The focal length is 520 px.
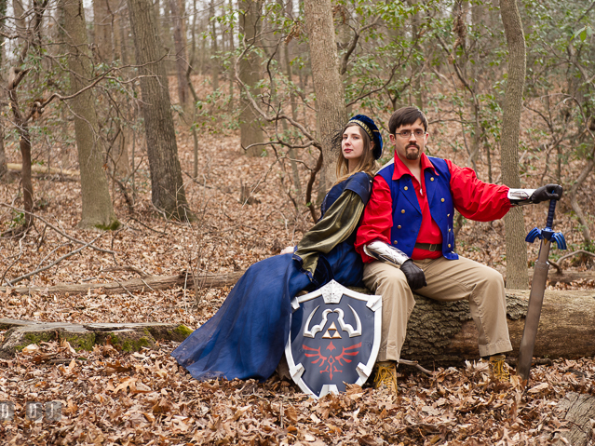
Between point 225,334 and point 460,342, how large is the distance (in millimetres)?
1792

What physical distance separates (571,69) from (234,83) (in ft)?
39.6

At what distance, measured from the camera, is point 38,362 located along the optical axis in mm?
3702

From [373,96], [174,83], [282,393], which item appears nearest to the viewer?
[282,393]

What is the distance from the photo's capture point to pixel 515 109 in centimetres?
576

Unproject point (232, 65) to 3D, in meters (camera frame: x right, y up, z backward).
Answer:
(-1.24, 2.99, -9.81)

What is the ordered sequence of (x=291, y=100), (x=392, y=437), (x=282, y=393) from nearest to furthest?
(x=392, y=437), (x=282, y=393), (x=291, y=100)

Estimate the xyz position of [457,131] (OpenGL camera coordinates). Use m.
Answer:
(4.96, 2.83, -16.15)

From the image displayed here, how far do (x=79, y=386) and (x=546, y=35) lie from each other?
11.2 meters

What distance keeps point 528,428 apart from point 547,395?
1.74 feet

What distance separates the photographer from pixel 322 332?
3600 mm

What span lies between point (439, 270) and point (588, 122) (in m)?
7.28

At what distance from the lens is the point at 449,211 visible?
3.98 m

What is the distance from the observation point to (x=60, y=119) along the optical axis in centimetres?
1191

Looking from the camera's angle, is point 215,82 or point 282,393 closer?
point 282,393

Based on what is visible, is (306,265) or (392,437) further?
(306,265)

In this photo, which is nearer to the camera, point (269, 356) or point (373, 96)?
point (269, 356)

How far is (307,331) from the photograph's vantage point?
363cm

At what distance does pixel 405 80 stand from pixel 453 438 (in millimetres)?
6729

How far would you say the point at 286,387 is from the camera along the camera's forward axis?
3.68 metres

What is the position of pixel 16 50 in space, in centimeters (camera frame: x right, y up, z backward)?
(-488, 299, -884)

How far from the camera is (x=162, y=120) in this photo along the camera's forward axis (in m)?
9.86

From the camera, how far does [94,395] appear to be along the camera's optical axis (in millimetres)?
3208
